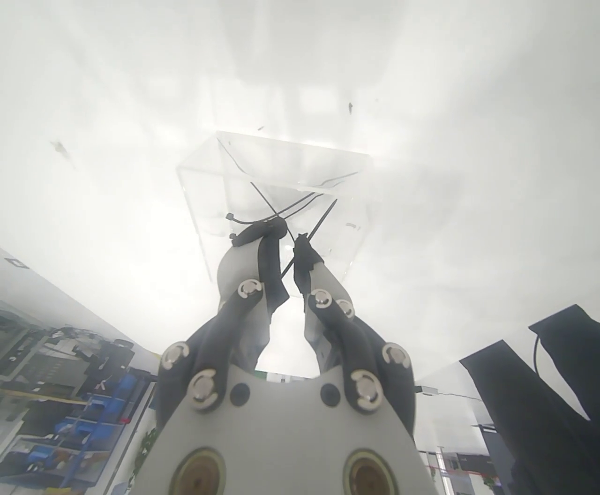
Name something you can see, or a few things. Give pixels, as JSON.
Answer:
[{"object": "thin black plastic zip tie", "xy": [323, 218]}, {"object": "clear square plastic box", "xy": [200, 188]}]

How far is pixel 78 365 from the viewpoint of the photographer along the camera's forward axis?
306.1cm

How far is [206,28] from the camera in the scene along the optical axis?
0.297 ft

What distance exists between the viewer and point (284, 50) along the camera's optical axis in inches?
3.63

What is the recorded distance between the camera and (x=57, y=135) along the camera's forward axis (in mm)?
136

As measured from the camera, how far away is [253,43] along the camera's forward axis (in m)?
0.092

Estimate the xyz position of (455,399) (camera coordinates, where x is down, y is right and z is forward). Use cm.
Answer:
(204.5, 222.1, 278.5)

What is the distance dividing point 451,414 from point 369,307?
15.535 feet

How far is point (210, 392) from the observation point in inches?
2.34

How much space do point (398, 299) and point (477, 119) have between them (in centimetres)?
16.6

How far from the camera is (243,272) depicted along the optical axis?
101 mm

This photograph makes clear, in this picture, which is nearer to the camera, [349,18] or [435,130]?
[349,18]

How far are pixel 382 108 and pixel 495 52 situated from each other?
0.142ft

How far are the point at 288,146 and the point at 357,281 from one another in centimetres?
14.1

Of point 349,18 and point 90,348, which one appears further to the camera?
point 90,348

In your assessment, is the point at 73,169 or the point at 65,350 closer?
the point at 73,169

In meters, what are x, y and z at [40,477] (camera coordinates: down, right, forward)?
(3.574, -3.837, 3.226)

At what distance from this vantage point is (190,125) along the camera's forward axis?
0.121 m
